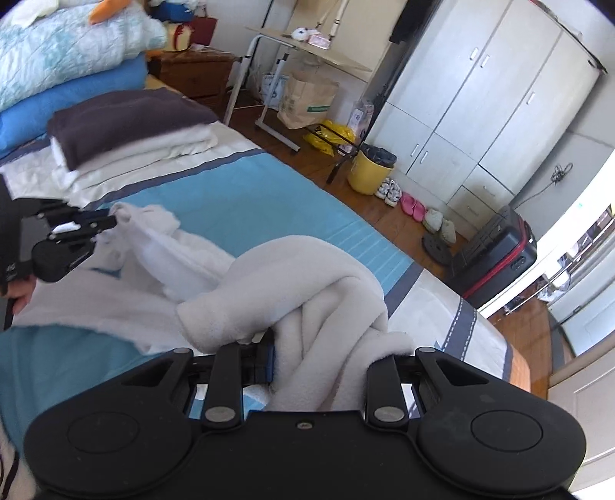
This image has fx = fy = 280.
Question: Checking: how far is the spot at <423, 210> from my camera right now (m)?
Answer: 1.746 m

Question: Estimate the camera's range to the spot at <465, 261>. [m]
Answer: 1.170 m

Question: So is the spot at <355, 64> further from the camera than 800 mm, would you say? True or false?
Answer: true

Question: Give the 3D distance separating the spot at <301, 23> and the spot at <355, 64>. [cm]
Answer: 90.7 cm

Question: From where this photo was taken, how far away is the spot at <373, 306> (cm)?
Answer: 10.2 cm

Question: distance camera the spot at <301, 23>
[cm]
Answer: 150.0 cm

